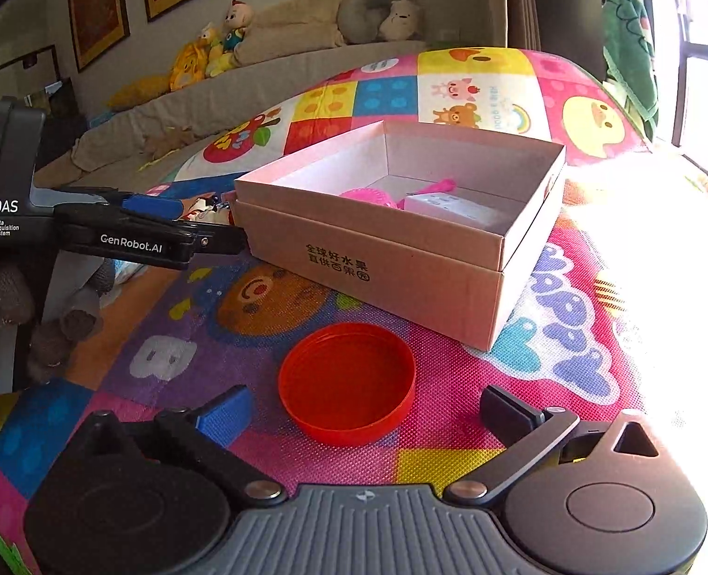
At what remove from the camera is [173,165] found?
1.049m

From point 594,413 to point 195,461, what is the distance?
6.54 inches

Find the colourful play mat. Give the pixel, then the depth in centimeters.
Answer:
[454,437], 13.9 centimeters

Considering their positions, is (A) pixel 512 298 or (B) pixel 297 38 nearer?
(A) pixel 512 298

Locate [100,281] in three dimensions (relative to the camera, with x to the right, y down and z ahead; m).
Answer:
(-0.168, -0.006, 0.186)

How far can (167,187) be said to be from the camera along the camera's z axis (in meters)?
0.509

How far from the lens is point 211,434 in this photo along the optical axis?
0.096 metres

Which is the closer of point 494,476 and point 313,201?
point 494,476

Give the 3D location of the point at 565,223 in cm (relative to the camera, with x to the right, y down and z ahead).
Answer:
(19.0, -6.1, 27.0)

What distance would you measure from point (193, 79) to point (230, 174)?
4.400ft

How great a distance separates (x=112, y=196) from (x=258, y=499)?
0.264 m

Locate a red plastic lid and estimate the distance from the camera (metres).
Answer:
(346, 383), 0.163 metres

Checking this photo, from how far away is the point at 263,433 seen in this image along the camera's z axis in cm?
15.3

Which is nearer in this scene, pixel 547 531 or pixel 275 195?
pixel 547 531

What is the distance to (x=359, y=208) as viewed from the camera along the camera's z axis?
18.0 centimetres

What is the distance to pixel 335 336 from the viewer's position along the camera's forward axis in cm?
18.1

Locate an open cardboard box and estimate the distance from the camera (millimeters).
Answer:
(408, 264), 175 millimeters

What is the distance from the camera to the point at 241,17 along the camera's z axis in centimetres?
115.7

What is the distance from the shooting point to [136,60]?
56.82 inches

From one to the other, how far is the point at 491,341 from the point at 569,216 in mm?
200
